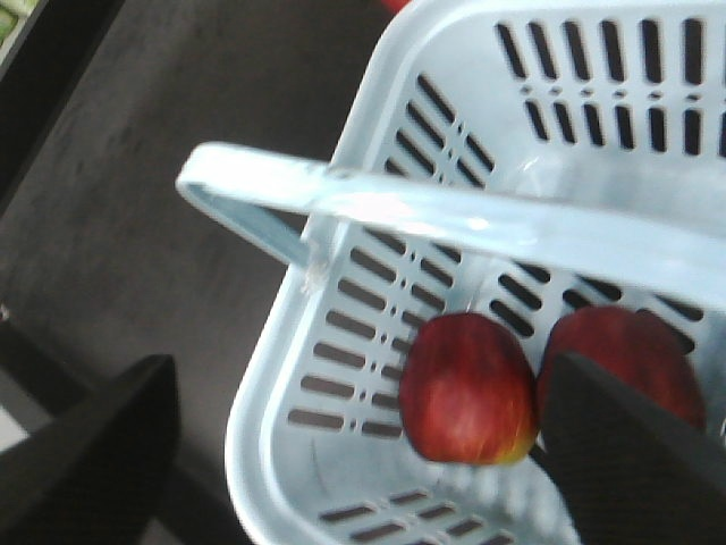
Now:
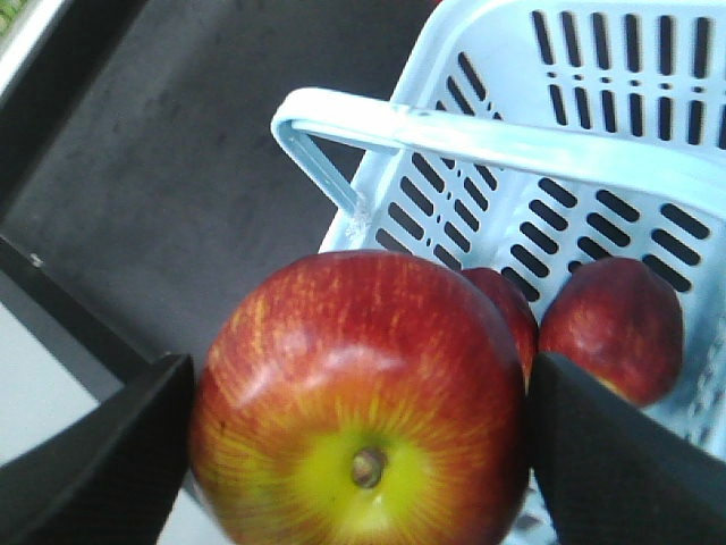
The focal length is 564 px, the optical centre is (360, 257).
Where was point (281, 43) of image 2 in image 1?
[246, 68]
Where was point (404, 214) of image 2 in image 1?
[370, 258]
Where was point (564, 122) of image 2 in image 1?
[545, 138]
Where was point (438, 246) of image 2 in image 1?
[415, 287]
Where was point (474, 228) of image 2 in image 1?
[456, 260]
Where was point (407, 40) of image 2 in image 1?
hidden
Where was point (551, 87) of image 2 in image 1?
[527, 104]
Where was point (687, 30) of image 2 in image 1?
[676, 33]
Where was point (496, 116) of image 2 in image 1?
[468, 139]
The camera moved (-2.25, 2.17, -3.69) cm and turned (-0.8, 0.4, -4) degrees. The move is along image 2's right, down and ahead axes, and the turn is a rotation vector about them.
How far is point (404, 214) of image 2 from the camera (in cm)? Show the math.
In image 1: (370, 258)
Lens distortion: small
Without the rotation = (370, 258) rotated by (0.8, -0.4, 4) degrees = (366, 251)
Parallax in x = 366 - 404 = -38 px
Pixels from centre = 366 - 360 = 6 px
Depth = (focal length · move right - pixels from centre · move ahead) / parallax = (564 · (-2.25) - 6 · (-3.69)) / (-38) = (-1269 - (-22.14)) / (-38) = -1246.86 / (-38) = 32.8 cm
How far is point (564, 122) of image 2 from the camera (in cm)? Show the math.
In image 1: (545, 138)
Lens distortion: small
Without the rotation = (545, 138) rotated by (0.8, -0.4, 4) degrees = (549, 143)
Parallax in y = 143 - 122 = 21 px
Pixels from centre = 143 - 257 = -114 px
Depth = (focal length · move down - pixels from centre · move ahead) / parallax = (564 · 2.17 - (-114) · (-3.69)) / 21 = (1223.88 - 420.66) / 21 = 803.22 / 21 = 38.2 cm
